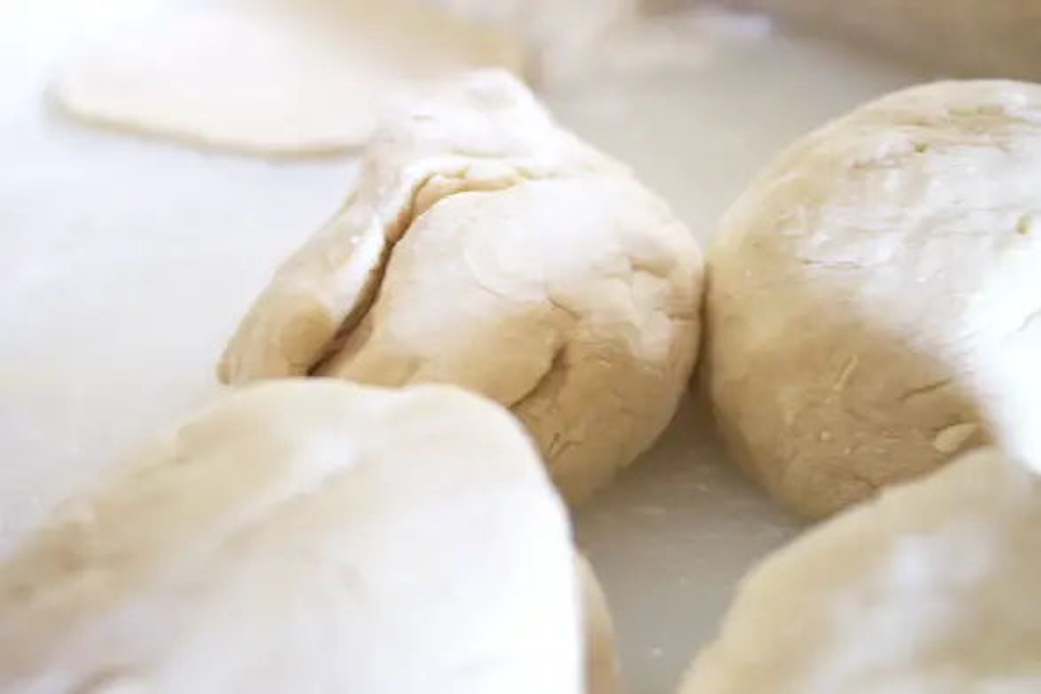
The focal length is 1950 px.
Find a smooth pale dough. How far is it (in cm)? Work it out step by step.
Position in the image: (495, 281)
Edge pixels: (311, 238), (697, 331)
Apparent span = √((697 − 311)² + (331 − 238)²) = 397 px
True span ≈ 7.0 cm
Distance from the camera = focal length × true span / apparent span = 1950 × 7.0 / 397 = 34.4 cm
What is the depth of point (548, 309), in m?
0.336
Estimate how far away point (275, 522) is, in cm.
27.2
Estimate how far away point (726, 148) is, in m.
0.450
